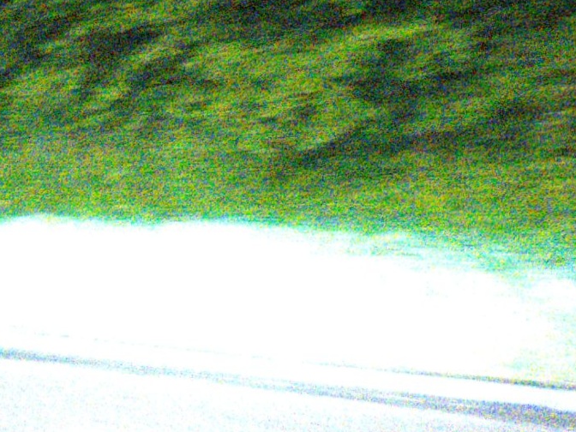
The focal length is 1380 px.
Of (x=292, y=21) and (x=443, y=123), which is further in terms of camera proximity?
(x=292, y=21)

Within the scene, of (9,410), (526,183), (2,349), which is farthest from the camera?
(526,183)

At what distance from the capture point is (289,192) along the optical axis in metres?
13.5

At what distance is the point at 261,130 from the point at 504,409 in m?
4.33

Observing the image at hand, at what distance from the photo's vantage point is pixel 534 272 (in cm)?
955

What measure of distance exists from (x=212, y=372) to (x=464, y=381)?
1979 mm

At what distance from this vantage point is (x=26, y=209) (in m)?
15.1

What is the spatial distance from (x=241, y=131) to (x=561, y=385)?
6.79 m

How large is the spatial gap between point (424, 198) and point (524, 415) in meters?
4.39

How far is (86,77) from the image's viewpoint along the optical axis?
52.1 feet

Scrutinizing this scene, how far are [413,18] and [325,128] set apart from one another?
4.19ft

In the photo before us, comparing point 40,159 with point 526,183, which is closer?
point 526,183

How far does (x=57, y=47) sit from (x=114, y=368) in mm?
5972

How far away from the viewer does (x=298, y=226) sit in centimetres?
1299

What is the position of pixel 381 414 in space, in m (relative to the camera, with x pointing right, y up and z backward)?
(0.56, -1.14, -8.62)

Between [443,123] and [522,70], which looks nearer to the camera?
[443,123]

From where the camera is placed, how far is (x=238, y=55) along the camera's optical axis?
13392 mm

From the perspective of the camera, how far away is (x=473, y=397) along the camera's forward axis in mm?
9032

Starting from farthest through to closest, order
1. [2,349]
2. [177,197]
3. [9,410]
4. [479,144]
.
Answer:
[177,197] > [479,144] > [2,349] > [9,410]

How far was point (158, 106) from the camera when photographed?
609 inches

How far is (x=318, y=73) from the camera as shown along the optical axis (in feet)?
41.9

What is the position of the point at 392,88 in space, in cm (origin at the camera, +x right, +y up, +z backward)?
(98, 115, -1331)

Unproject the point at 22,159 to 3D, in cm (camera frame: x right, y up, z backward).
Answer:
(-316, 64, -1632)
